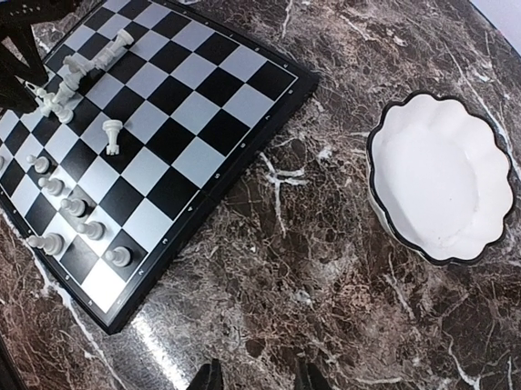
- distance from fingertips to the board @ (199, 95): 22.9 centimeters
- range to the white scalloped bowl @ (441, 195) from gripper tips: 22.8 centimeters
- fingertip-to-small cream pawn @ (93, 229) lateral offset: 13.4 centimeters left
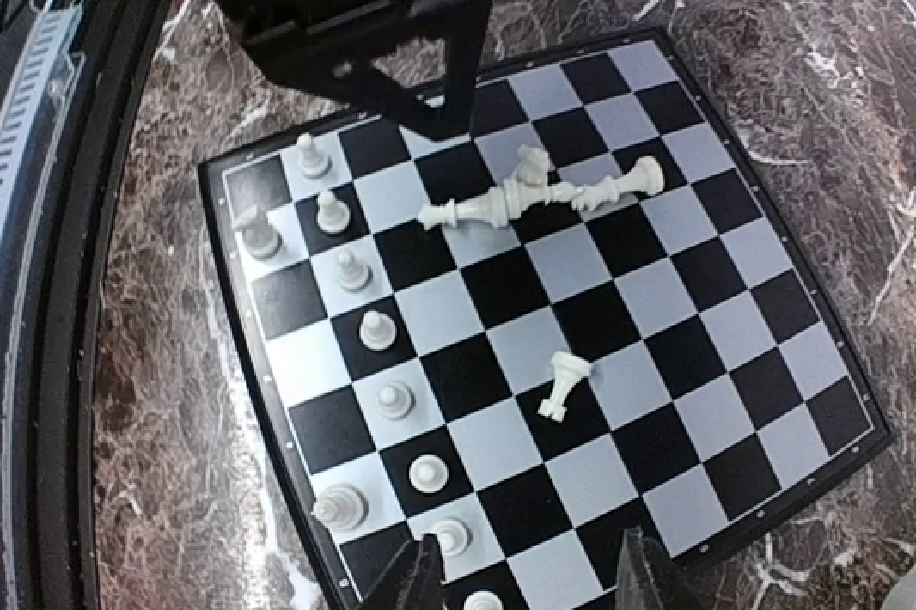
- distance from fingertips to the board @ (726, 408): 18.9 centimeters
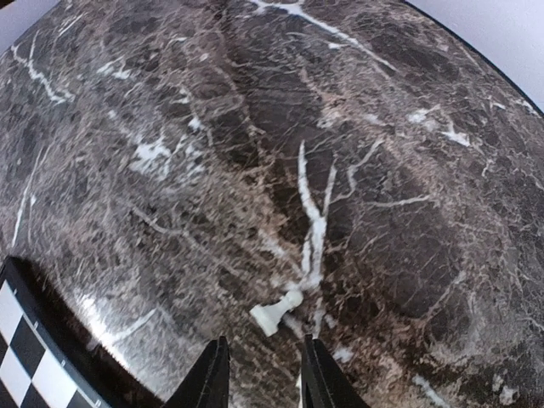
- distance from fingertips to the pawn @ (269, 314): 4.2 centimeters
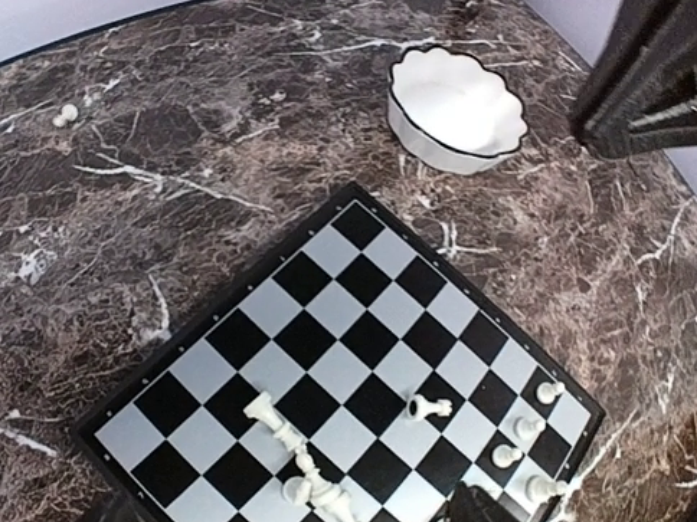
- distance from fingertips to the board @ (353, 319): 24.9 centimeters
